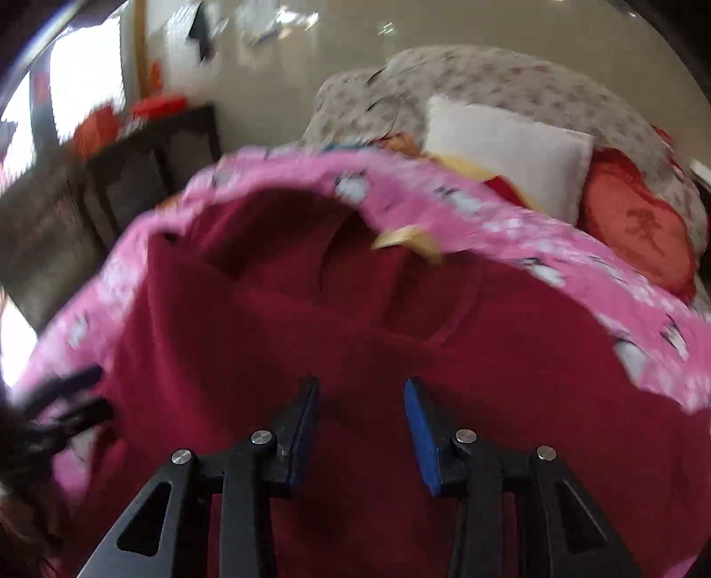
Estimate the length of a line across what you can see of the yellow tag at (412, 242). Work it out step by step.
Real size ≈ 4.0 cm
Edge pixels: (381, 234), (439, 249)
Size in the image = √((439 − 381)² + (249 − 234)²) = 60 px
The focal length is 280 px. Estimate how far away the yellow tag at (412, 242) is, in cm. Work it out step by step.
Depth = focal length × real size / size in the image = 280 × 4.0 / 60 = 18.7 cm
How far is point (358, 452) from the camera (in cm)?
10.0
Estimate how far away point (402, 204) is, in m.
0.235
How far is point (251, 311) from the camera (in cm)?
13.5
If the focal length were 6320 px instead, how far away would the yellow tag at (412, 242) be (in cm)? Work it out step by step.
Depth = focal length × real size / size in the image = 6320 × 4.0 / 60 = 421.3 cm
